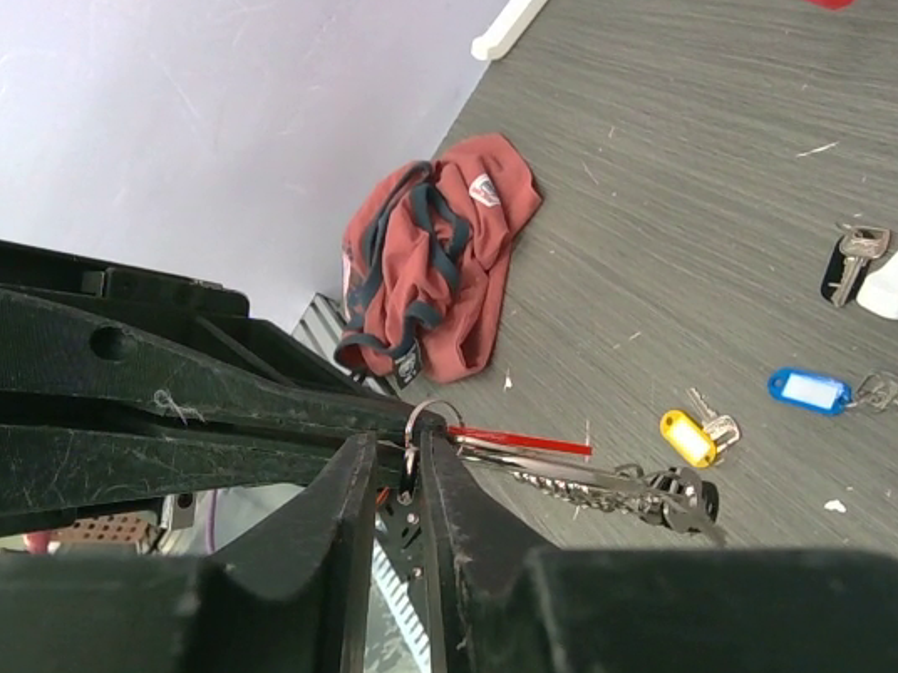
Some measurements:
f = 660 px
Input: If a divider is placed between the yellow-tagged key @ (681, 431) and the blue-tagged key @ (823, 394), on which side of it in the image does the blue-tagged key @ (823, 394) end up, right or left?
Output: right
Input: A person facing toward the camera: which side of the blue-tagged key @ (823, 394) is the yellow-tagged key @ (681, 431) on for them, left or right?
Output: right
